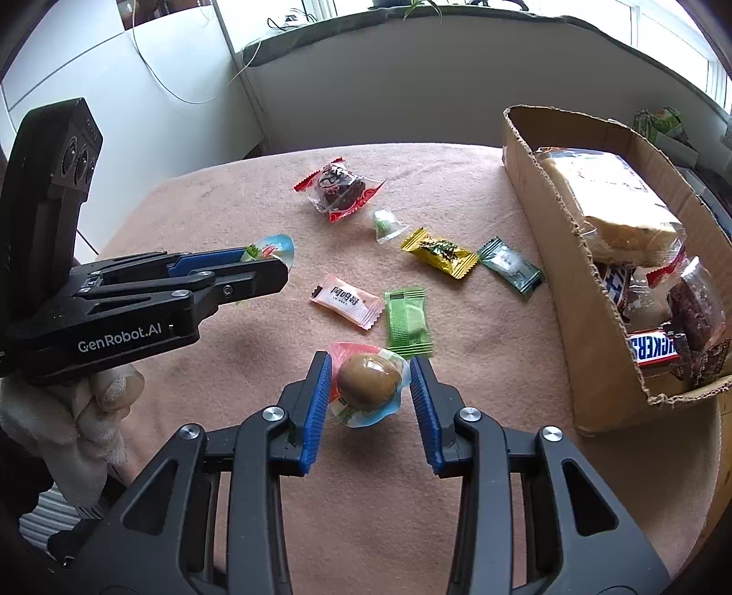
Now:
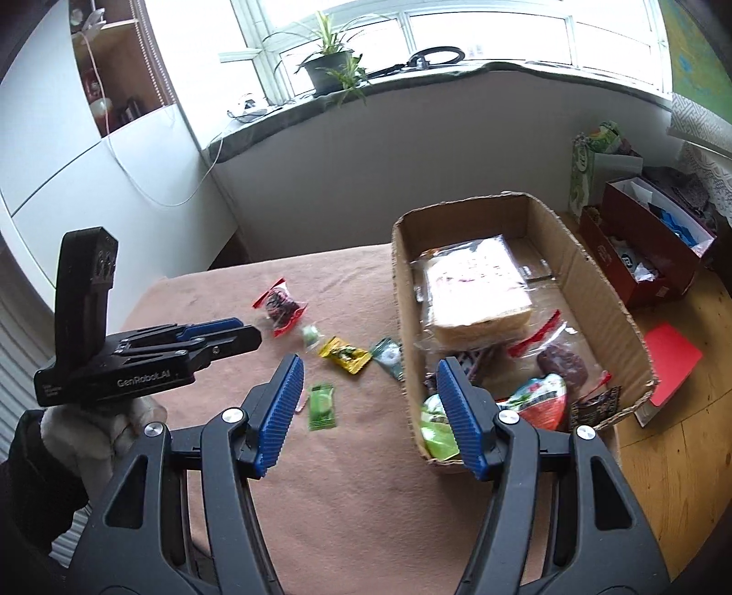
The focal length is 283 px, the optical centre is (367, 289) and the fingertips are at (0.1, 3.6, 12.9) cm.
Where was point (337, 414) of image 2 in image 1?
[433, 337]
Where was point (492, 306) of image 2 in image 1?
[645, 217]
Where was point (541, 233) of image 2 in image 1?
[645, 170]
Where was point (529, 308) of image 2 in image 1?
[676, 229]
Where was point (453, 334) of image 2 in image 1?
[612, 236]
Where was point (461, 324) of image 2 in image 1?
[625, 224]
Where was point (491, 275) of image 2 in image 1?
[632, 186]
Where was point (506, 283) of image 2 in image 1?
[650, 198]
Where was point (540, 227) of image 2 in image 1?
[644, 164]
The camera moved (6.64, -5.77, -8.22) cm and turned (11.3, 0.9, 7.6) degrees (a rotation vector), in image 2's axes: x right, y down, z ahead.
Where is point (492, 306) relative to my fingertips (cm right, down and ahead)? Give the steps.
Same point in image 1: (645, 217)
Lens distortion: too large to triangulate
Depth ≈ 19.6 cm
Right of the camera ≈ 9.4 cm
Down from the camera ≈ 1.3 cm
Offset = (right, down, depth) - fingertips = (9.4, 1.3, 19.6) - (0.1, 3.6, 12.9) = (9.3, -2.3, 6.7) cm
If I closed now, would that point be between the fingertips? no
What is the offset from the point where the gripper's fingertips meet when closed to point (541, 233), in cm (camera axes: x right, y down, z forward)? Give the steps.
Same point in image 1: (645, 170)
Lens distortion: too large to triangulate
Depth ≈ 26.7 cm
Right of the camera ≈ 19.4 cm
Down from the camera ≈ -6.2 cm
Offset = (right, down, depth) - fingertips = (19.4, -6.2, 26.7) - (0.1, 3.6, 12.9) = (19.3, -9.8, 13.8) cm
If I closed now, would that point be between the fingertips? no
